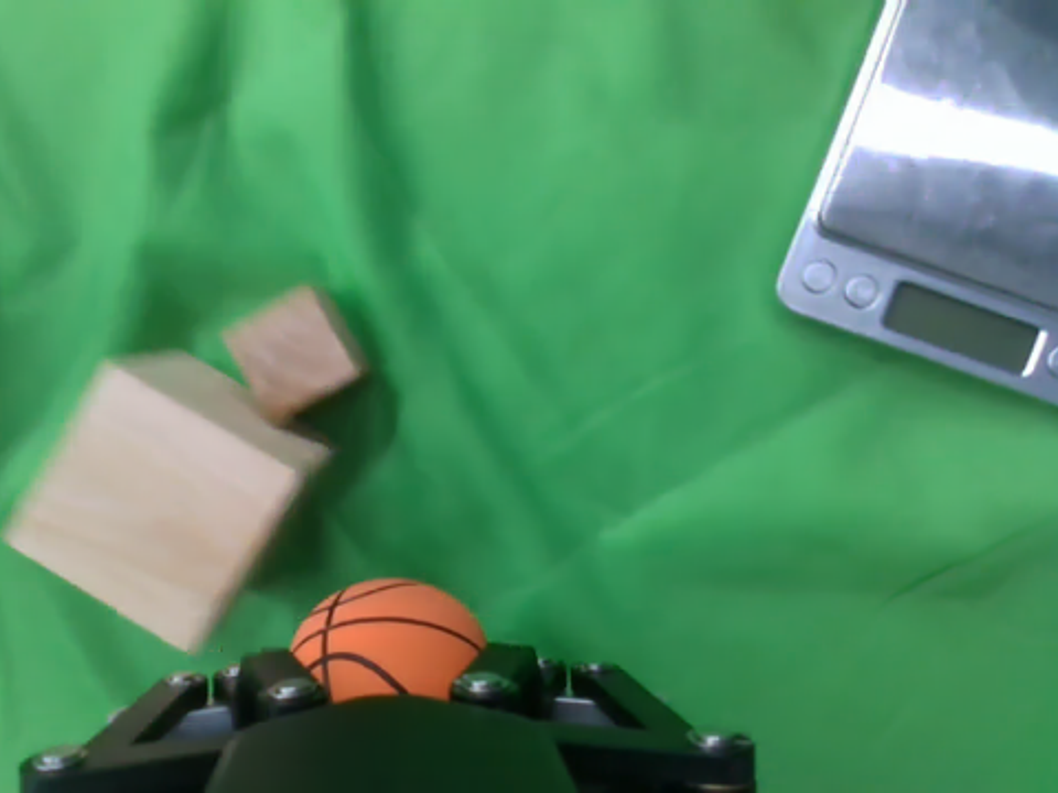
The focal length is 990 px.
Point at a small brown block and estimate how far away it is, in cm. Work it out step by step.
Position in the image: (289, 351)
Endpoints: (266, 304), (322, 399)
Apparent span = √((322 − 266)² + (399 − 304)²) = 110 px
Actual span ≈ 3.2 cm
Depth = focal length × actual span / apparent span = 990 × 3.2 / 110 = 28.8 cm
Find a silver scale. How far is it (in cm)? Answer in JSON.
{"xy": [979, 199], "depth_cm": 28.2}
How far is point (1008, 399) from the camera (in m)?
0.292
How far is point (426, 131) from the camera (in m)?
0.308
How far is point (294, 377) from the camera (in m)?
0.289
